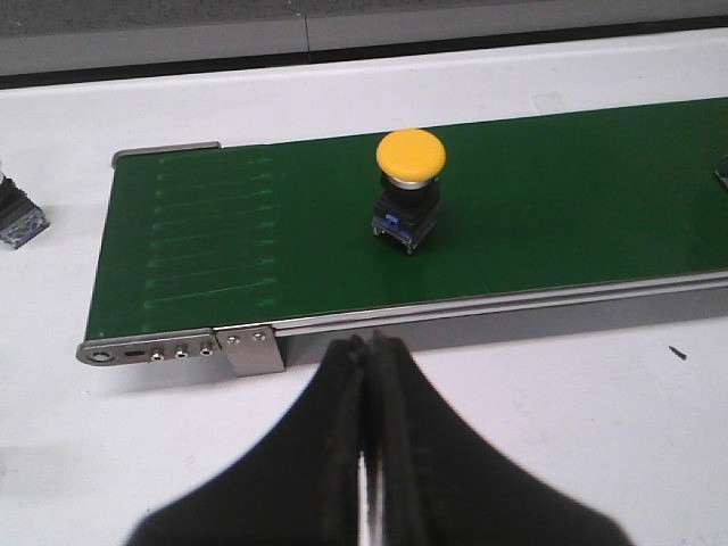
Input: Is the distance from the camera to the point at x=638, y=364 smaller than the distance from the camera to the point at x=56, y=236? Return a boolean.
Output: True
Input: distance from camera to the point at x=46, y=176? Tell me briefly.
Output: 49.1 cm, roughly.
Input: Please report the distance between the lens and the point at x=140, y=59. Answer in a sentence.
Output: I'd say 55.4 cm.
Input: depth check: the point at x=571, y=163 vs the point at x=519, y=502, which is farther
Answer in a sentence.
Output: The point at x=571, y=163 is farther.
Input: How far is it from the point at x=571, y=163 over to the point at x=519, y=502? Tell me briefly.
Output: Around 36.9 cm.
